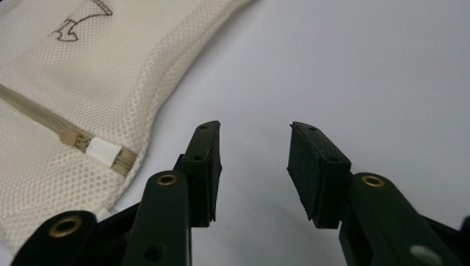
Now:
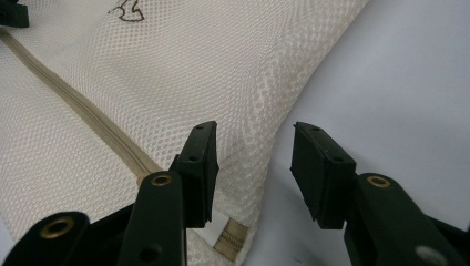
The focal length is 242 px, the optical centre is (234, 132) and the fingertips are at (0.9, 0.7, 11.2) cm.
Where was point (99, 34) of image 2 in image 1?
[38, 50]
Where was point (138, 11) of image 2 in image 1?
[73, 34]
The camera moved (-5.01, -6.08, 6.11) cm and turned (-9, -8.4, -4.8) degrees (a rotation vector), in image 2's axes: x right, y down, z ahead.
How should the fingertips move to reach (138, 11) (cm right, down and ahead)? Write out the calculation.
Match in image 1: (73, 34)
Lens distortion: small
Without the rotation = (73, 34) rotated by (9, 8.4, 4.8) degrees = (119, -15)
Disparity in y = -15 − 11 = -26 px
Pixels from centre = -15 − 132 = -147 px
Depth = (focal length × move down − pixels from centre × move ahead) ÷ disparity = (242 × (-6.08) − (-147) × 6.11) ÷ (-26) = (-1471.36 − (-898.17)) ÷ (-26) = -573.19 ÷ (-26) = 22.0 cm
Right of the camera ≈ -8.9 cm
Down from the camera ≈ -11.1 cm
Offset = (right, down, depth) − fingertips = (-8.9, -11.1, 22.0) − (0.9, 0.7, 11.2) = (-9.8, -11.8, 10.8) cm
Between the fingers? no
